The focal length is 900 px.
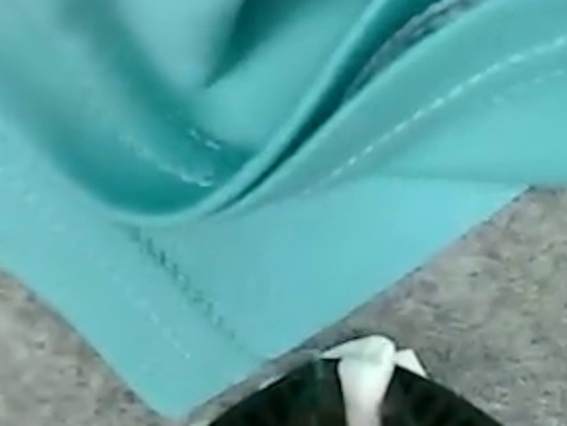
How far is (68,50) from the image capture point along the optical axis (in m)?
0.093

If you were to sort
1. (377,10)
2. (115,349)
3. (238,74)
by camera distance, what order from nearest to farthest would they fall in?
(377,10) < (238,74) < (115,349)

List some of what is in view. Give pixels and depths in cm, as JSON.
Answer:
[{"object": "teal shirt", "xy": [286, 34], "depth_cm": 10.7}]

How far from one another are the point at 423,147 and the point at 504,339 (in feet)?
0.126

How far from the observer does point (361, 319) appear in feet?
0.426

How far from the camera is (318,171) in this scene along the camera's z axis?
98 mm

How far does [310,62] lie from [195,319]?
1.62 inches

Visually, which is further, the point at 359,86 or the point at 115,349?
the point at 115,349

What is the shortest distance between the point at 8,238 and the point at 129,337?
0.068 feet

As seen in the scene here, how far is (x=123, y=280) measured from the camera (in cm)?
12.5

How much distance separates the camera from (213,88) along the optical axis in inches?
4.33

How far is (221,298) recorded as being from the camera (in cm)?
12.6

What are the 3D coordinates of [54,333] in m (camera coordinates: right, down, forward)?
(-0.033, 0.018, 0.137)

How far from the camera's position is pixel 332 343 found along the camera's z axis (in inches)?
5.21

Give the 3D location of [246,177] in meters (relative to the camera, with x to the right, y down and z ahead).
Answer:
(-0.004, -0.004, 0.094)

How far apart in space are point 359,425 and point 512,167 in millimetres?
44

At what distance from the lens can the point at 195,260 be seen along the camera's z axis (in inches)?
4.89

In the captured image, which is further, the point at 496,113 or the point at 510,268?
the point at 510,268
